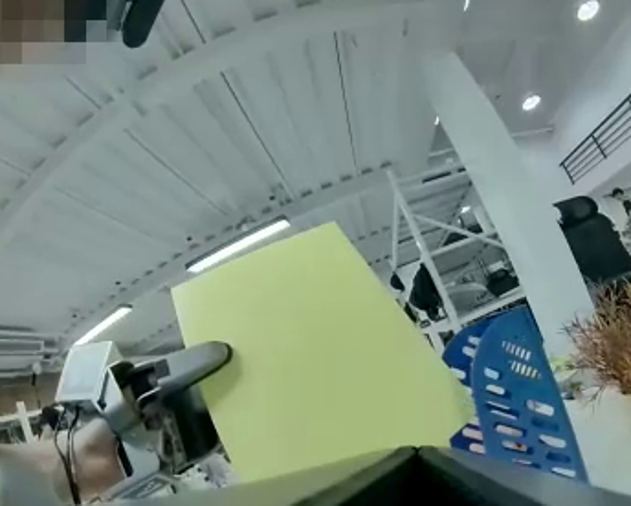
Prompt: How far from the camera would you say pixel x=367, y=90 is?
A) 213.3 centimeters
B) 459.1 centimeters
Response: A

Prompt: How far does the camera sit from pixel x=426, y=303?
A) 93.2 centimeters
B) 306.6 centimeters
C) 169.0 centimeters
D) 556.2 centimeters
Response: C

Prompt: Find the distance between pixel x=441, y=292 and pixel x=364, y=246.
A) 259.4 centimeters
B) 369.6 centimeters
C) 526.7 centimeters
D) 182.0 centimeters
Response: B

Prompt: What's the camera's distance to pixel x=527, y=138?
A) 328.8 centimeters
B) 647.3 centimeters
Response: B

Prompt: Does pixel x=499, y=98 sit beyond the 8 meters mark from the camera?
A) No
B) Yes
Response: A

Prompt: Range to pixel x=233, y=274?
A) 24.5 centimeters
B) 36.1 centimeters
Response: B

